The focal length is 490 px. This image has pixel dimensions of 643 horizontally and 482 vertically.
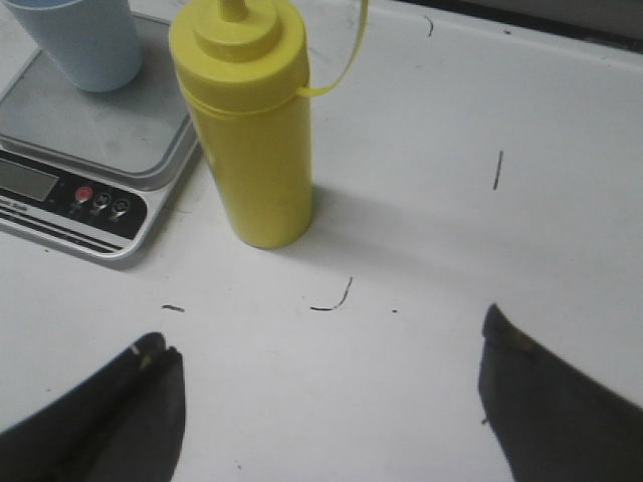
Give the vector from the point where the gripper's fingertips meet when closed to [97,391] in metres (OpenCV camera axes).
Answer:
(-0.041, -0.004, -0.031)

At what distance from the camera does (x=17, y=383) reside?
0.308 m

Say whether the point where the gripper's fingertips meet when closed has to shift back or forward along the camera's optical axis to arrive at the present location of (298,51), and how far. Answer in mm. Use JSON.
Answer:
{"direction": "forward", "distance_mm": 98}

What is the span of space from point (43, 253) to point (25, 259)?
1.2 centimetres

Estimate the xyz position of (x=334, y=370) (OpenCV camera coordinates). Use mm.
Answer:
(10, 89, 314)

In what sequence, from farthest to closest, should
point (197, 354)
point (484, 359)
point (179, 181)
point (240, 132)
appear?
point (179, 181) > point (197, 354) > point (240, 132) > point (484, 359)

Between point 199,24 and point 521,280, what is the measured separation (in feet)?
0.862

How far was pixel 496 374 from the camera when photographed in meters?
0.104

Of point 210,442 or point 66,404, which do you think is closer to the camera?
point 66,404

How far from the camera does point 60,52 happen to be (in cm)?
31.9

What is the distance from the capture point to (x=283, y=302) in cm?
33.4

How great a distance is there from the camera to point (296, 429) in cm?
29.8

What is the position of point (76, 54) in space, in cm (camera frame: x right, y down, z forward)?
(-15.5, -11.2, 32.1)

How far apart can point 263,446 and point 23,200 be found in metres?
0.231

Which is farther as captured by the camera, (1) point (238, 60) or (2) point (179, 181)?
(2) point (179, 181)

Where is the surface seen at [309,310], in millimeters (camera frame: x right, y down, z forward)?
(-6, 55, 332)

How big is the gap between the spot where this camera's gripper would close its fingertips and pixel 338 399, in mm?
203

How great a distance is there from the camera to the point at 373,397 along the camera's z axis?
30.7 cm

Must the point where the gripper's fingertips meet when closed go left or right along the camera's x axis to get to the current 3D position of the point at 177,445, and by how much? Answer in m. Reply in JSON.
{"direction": "left", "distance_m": 0.035}

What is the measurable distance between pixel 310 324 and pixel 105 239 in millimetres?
148

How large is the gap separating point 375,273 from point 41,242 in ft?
0.771

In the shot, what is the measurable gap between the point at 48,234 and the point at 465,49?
14.54 inches

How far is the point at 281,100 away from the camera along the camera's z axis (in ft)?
0.733

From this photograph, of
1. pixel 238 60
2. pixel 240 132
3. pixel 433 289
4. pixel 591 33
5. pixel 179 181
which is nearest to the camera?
pixel 238 60

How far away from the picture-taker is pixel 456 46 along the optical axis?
446mm

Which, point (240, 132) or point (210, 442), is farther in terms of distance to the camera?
point (210, 442)

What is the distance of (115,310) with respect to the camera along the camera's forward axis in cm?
32.9
